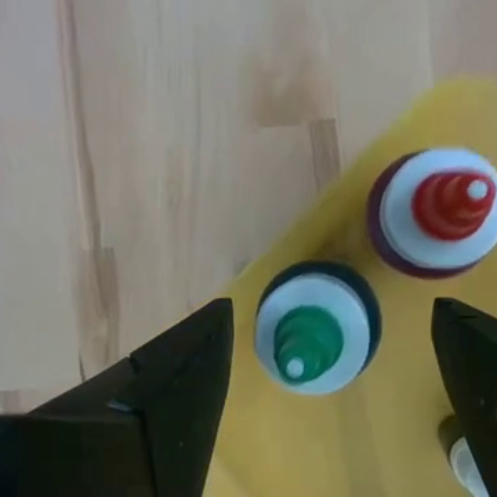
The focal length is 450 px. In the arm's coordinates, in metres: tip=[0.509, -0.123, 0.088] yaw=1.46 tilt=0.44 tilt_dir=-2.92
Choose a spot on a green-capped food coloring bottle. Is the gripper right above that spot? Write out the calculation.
Green-capped food coloring bottle: pixel (315, 337)
Where the gripper would land: (343, 322)
Offset right in the picture ≈ -0.006 m
Offset up in the picture ≈ -0.002 m
Picture right, in the arm's axes = (cos(yaw), sin(yaw)) = (cos(1.46), sin(1.46)) = (0.111, 0.994)
Picture up, in the arm's axes = (-sin(yaw), cos(yaw)) = (-0.994, 0.111)
Move = offset right × picture right + offset up × picture up = -0.006 × (0.111, 0.994) + (-0.002) × (-0.994, 0.111) = (0.001, -0.006) m
Goal = tip + move = (0.509, -0.123) + (0.001, -0.006) = (0.510, -0.129) m
Distance to move = √(0.001² + (-0.006)²) = 0.006 m
Lined up (within 0.02 m)? 0.006 < 0.02, so yes
